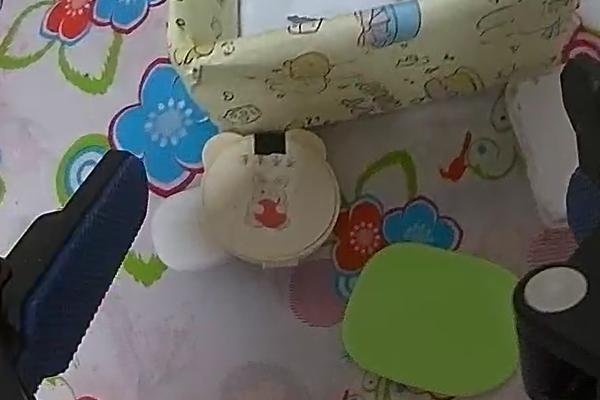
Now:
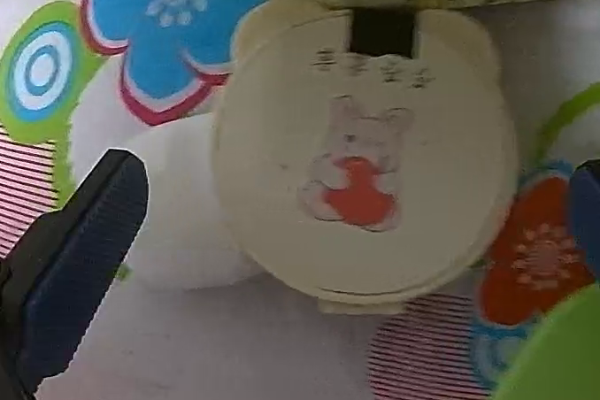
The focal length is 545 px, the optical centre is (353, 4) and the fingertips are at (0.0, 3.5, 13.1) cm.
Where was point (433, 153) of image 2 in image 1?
[300, 194]
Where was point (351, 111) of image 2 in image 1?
[261, 180]
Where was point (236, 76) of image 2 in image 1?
[208, 170]
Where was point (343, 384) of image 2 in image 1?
[277, 309]
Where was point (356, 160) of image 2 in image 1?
[266, 200]
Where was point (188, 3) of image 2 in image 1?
[175, 133]
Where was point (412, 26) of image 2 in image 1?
[284, 139]
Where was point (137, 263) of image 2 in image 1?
[169, 262]
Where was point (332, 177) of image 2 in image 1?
[257, 209]
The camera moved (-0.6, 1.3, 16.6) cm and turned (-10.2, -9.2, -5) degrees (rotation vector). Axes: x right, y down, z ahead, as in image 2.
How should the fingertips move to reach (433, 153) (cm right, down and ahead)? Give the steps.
In image 1: (300, 194)
Lens distortion: too large to triangulate
Depth by eye ≈ 12.3 cm
Right of the camera ≈ 1.9 cm
Down from the camera ≈ 3.5 cm
From the fingertips = (right, down, depth) - fingertips = (1.9, 3.5, 12.3) - (0.0, 3.5, 13.1) = (1.9, 0.0, -0.8) cm
Between the fingers? yes
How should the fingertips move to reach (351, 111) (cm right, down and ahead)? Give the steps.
In image 1: (261, 180)
Lens distortion: too large to triangulate
Depth by eye ≈ 12.9 cm
Right of the camera = (x - centre x) × depth / focal length = (351 - 353) × 12.9 / 545 = 0.0 cm
Down from the camera = (y - centre y) × depth / focal length = (111 - 4) × 12.9 / 545 = 2.5 cm
From the fingertips = (right, down, depth) - fingertips = (0.0, 2.5, 12.9) - (0.0, 3.5, 13.1) = (0.0, -1.0, -0.2) cm
Between the fingers? yes
